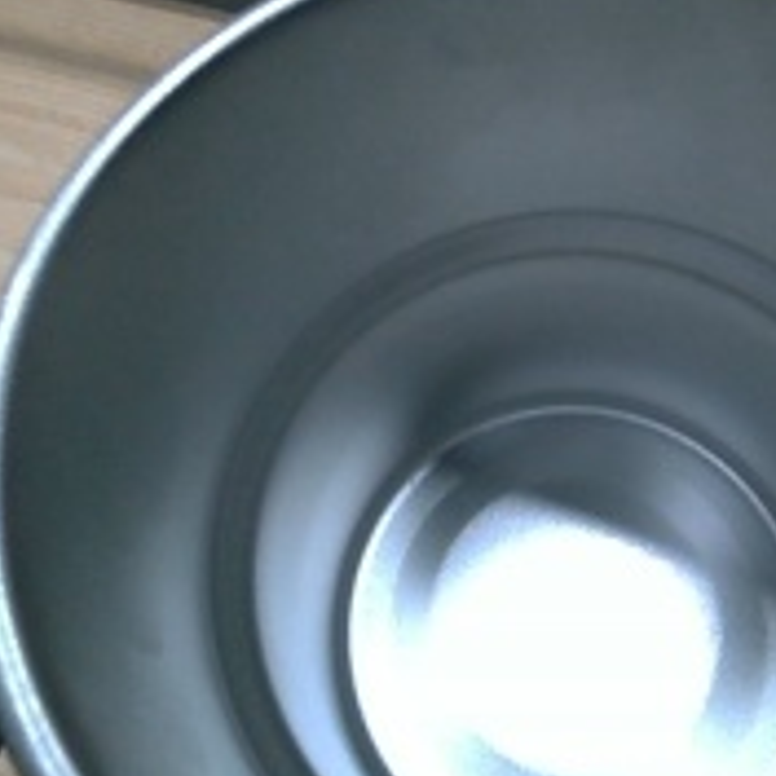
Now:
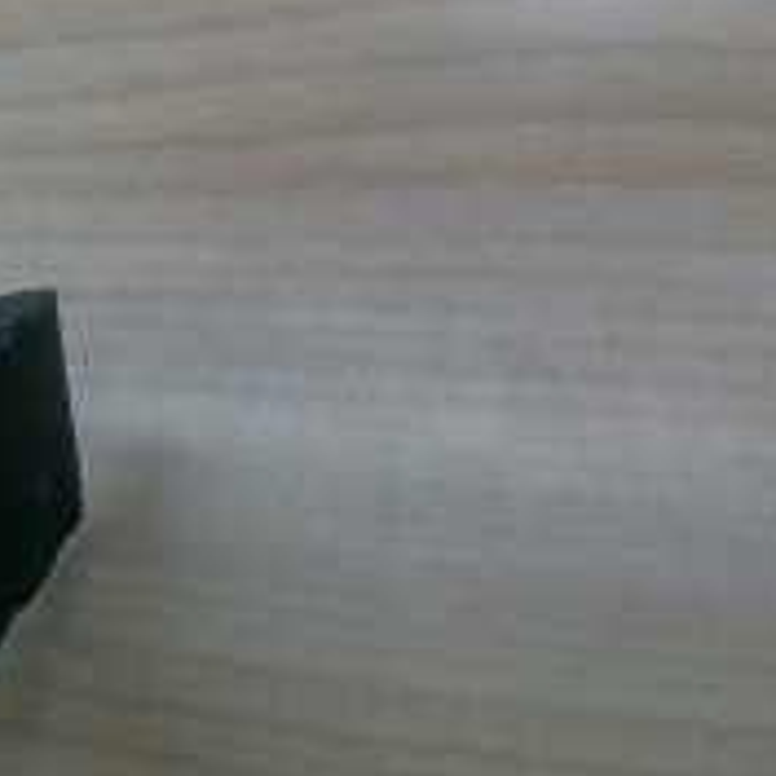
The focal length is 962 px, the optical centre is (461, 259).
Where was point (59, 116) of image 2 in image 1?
out of view
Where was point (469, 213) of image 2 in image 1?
out of view
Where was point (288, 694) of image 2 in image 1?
out of view
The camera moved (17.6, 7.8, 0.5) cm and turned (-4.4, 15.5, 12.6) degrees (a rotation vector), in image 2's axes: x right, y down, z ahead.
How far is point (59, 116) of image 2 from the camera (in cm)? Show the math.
Same point in image 1: out of view, so can't triangulate
Depth by eye: about 12.2 cm
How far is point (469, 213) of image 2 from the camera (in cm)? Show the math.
Same point in image 1: out of view, so can't triangulate
Depth by eye: about 11.7 cm
